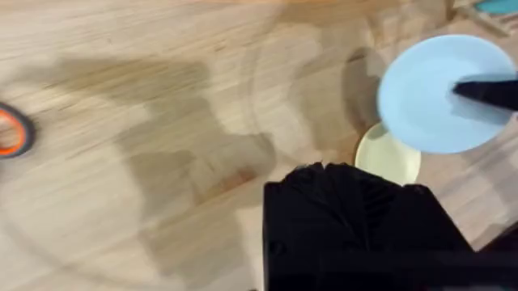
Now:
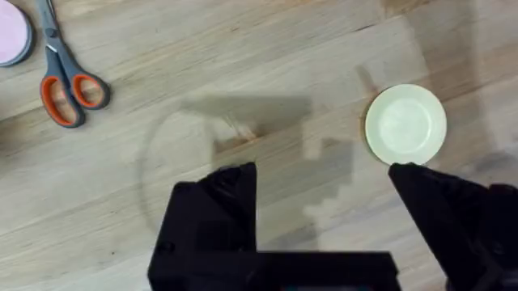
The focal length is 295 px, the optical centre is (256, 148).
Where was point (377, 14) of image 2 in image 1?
[367, 44]
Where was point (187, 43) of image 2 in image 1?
[156, 62]
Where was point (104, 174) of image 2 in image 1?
[27, 251]
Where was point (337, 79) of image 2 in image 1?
[328, 114]
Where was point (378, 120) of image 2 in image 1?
[365, 157]
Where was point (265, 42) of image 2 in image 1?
[256, 67]
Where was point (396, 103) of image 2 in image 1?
[380, 140]
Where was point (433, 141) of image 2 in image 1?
[408, 176]
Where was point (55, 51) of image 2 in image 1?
out of view
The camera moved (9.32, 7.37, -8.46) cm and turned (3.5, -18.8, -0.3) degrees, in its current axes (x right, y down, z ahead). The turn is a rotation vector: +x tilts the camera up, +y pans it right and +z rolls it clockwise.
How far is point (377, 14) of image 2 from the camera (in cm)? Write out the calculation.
Same point in image 1: (367, 44)
Lens distortion: small
Without the rotation = (367, 44) rotated by (-3.5, 18.8, 0.3) degrees = (495, 46)
Disparity in x = 495 − 377 = 118 px
Pixels from centre = 495 − 256 = 239 px
Depth = (focal length × move right − pixels from centre × move ahead) / disparity = (295 × 9.32 − 239 × (-8.46)) / 118 = (2749.4 − (-2021.94)) / 118 = 4771.34 / 118 = 40.4 cm
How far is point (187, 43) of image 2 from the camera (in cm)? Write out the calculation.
Same point in image 1: (156, 62)
Lens distortion: small
Without the rotation = (156, 62) rotated by (-3.5, 18.8, 0.3) degrees = (257, 85)
Disparity in x = 257 − 187 = 70 px
Pixels from centre = 257 − 256 = 1 px
Depth = (focal length × move right − pixels from centre × move ahead) / disparity = (295 × 9.32 − 1 × (-8.46)) / 70 = (2749.4 − (-8.46)) / 70 = 2757.86 / 70 = 39.4 cm
